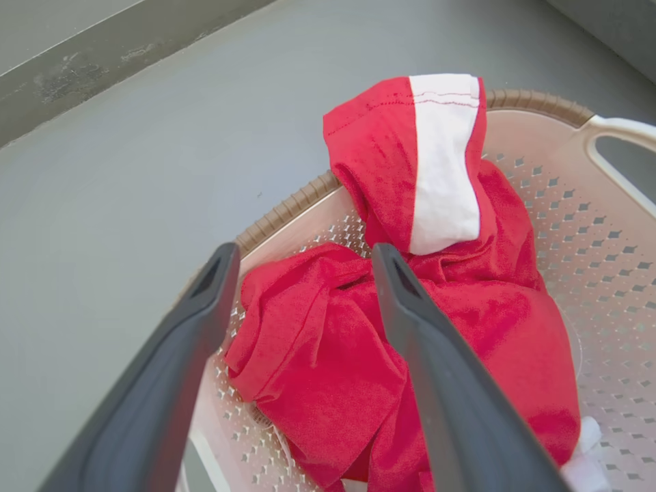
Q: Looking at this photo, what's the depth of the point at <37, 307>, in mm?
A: 319 millimeters
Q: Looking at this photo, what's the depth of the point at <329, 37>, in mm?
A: 426 millimeters
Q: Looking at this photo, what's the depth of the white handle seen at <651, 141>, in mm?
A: 187 millimeters
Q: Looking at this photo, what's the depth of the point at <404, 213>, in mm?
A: 210 millimeters
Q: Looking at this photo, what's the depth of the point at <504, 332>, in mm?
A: 225 millimeters
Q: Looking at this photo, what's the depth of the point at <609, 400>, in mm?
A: 242 millimeters
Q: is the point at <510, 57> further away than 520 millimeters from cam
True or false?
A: false
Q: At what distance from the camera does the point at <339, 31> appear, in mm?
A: 429 millimeters
